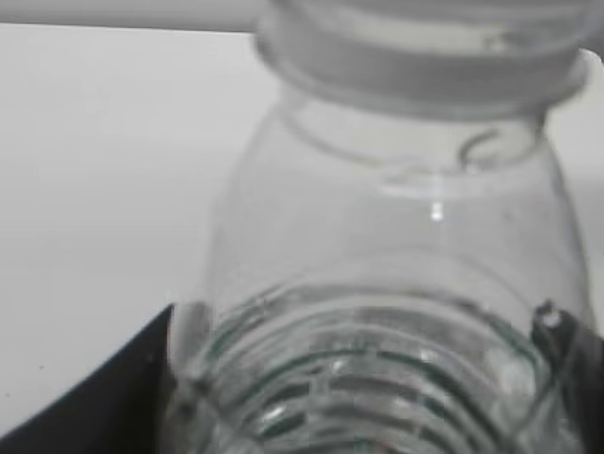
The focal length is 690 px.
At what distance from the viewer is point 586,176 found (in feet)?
1.156

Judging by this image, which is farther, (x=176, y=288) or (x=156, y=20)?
(x=156, y=20)

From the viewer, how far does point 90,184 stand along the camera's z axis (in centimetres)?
36.4

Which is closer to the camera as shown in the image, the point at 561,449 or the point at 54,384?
the point at 561,449

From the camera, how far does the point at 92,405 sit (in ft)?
0.292

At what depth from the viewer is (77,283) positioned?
0.290m

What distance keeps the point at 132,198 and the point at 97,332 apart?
0.101 m

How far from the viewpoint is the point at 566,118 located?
41.9 cm

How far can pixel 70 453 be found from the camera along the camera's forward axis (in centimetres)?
7.9

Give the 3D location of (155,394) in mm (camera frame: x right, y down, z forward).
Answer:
(-19, 22, 96)

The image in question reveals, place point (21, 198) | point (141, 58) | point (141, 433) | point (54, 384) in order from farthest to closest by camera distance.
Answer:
point (141, 58)
point (21, 198)
point (54, 384)
point (141, 433)

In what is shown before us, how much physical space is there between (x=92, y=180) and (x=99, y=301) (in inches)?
4.28

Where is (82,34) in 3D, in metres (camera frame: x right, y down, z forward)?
(-0.191, -0.168, 0.609)

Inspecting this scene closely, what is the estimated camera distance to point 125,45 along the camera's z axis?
577 mm

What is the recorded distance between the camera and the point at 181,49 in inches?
22.27

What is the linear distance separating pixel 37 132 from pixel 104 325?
7.89 inches

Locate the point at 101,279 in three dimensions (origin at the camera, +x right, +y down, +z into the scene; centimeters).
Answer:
(-8.1, 2.1, 29.2)

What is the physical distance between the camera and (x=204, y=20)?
608mm

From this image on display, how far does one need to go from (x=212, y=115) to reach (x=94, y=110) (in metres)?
0.078

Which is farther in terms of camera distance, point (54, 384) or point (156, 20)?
point (156, 20)

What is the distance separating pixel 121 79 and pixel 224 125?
0.121 metres

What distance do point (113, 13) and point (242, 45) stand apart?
133mm

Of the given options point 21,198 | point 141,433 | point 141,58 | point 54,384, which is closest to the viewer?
point 141,433
